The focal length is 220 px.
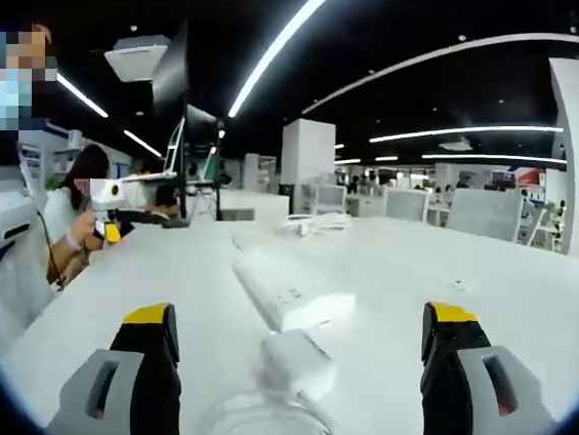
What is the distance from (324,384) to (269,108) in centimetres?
514.1

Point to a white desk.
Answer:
[547,297]

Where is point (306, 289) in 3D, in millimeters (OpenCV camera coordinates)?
(18, 76, 220)

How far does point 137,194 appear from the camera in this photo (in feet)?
3.53

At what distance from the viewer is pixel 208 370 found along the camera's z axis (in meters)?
0.13

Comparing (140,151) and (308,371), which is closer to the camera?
(308,371)

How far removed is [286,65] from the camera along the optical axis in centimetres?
277.3

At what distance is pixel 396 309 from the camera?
0.23 m

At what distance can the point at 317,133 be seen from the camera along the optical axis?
4.66 metres

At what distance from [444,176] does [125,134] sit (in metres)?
8.15

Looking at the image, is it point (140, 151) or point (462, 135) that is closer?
point (462, 135)

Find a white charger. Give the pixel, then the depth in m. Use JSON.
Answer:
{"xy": [299, 363], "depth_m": 0.110}

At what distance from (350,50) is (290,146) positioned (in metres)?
2.83

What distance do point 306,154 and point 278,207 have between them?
2.68 metres

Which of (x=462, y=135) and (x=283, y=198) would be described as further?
(x=462, y=135)

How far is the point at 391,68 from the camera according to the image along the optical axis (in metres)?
2.22

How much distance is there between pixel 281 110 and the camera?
178.79 inches

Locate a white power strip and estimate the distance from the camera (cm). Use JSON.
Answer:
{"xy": [291, 294], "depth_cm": 21.5}

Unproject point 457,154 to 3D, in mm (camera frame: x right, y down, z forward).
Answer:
(3689, -1390, 3588)

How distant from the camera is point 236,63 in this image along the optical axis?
2.62m
